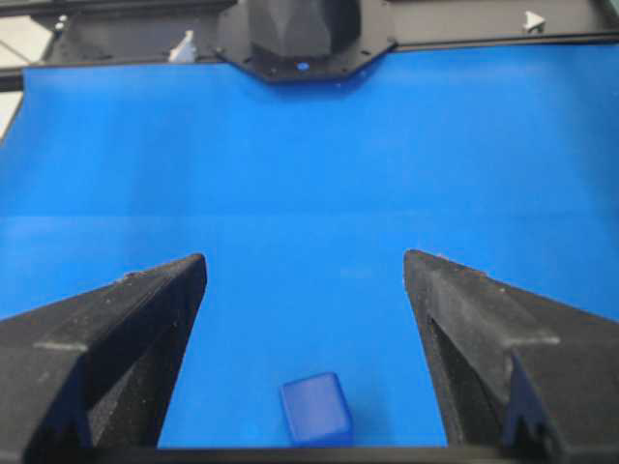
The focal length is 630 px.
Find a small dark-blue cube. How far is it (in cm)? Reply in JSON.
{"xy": [316, 410], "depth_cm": 38.4}
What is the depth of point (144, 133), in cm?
62.1
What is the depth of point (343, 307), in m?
0.48
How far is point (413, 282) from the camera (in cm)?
15.7
